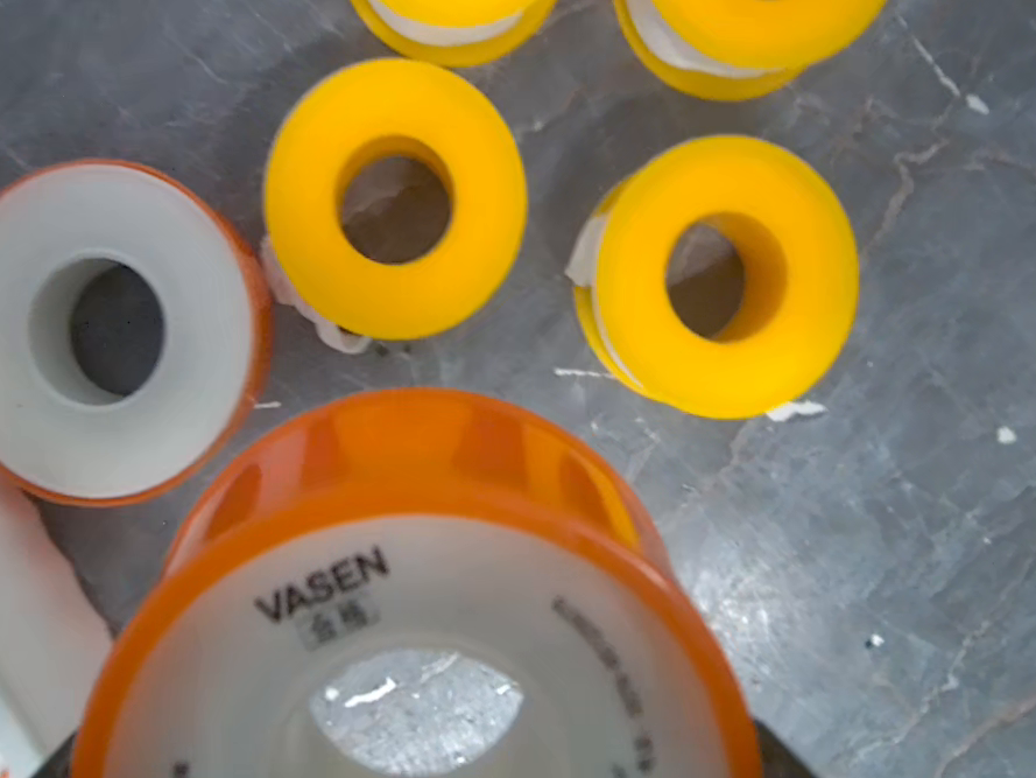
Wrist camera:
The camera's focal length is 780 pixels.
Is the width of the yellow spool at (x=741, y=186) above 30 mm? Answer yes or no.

yes

